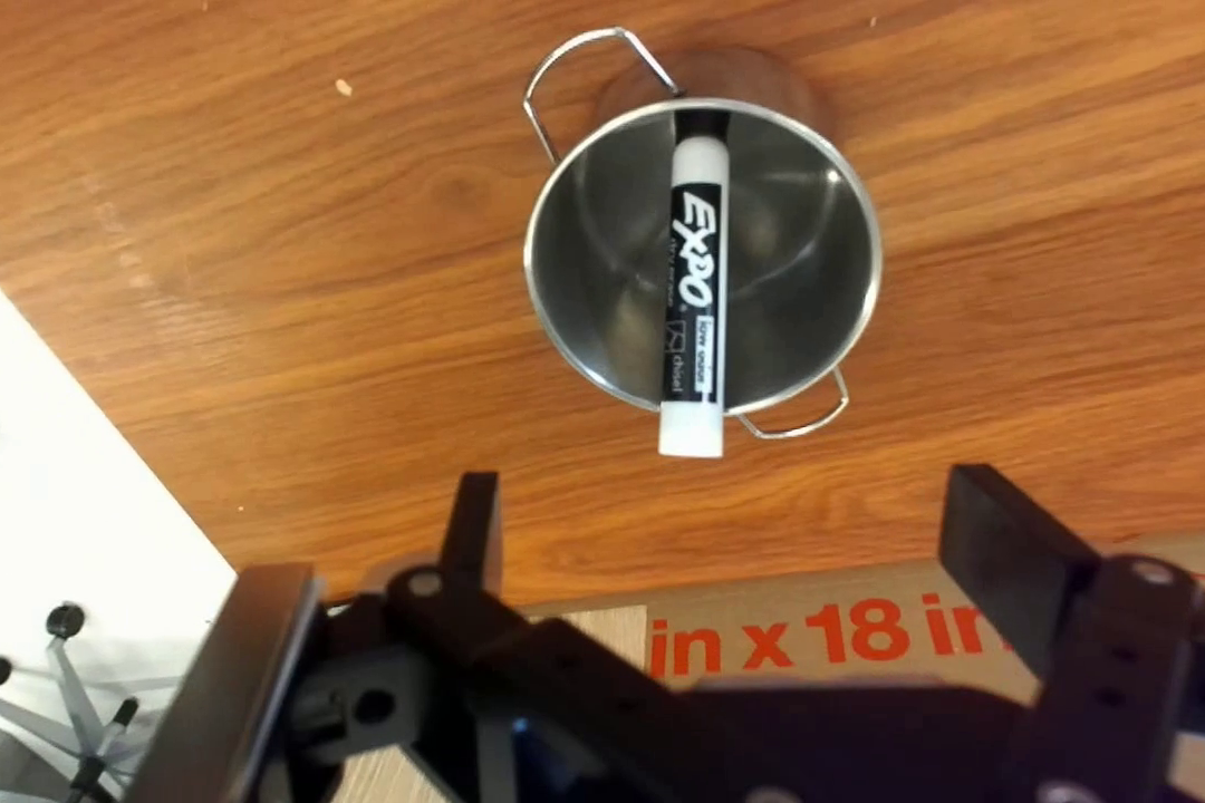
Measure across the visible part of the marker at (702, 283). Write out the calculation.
True span ~ 1.5 cm
Edge pixels: (669, 282), (726, 285)
Span in pixels = sqrt((726 - 669)**2 + (285 - 282)**2) = 57 px
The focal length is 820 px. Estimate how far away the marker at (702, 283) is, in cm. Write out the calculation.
Distance = focal length * true span / span in pixels = 820 * 1.5 / 57 = 21.6 cm
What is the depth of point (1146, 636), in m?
0.097
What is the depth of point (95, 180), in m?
0.326
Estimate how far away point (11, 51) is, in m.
0.302
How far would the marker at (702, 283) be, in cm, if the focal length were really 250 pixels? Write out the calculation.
Distance = focal length * true span / span in pixels = 250 * 1.5 / 57 = 6.6 cm
